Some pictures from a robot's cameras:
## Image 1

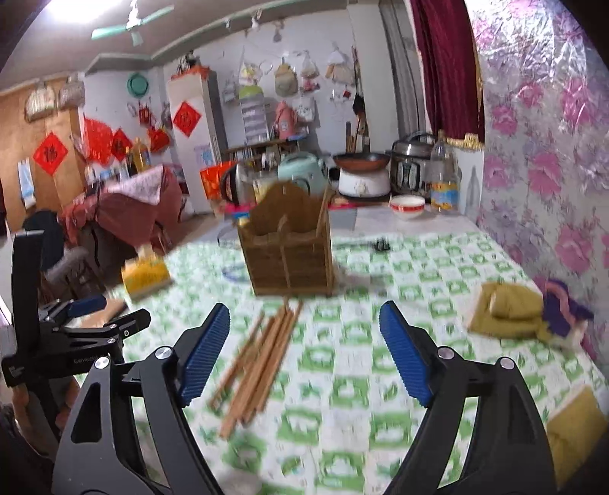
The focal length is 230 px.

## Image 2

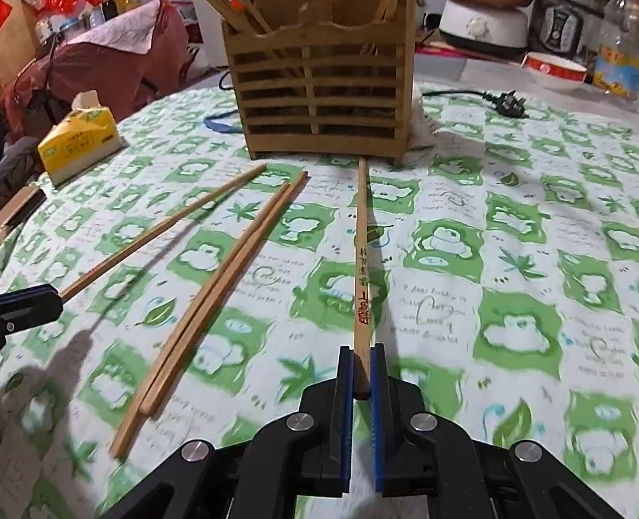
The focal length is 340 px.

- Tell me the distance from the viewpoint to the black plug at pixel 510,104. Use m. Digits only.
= 0.321
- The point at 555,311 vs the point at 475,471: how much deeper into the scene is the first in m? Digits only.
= 0.087
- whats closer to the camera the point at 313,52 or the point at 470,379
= point at 470,379
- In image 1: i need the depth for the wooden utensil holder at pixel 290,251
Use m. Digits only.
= 0.376
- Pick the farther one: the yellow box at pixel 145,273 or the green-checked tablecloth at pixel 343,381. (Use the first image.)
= yellow box
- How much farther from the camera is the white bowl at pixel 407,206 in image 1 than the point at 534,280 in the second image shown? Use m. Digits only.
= 0.530
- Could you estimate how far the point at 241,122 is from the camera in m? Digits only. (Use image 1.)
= 2.378
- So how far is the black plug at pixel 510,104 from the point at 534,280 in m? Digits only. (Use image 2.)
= 0.277
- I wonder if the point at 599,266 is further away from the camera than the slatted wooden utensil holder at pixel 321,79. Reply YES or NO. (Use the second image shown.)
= NO
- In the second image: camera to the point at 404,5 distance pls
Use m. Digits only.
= 0.171
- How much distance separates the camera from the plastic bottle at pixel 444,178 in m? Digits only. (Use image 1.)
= 0.685
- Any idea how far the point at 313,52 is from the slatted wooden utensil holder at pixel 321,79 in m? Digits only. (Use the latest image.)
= 0.022
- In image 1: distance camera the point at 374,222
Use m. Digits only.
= 0.747
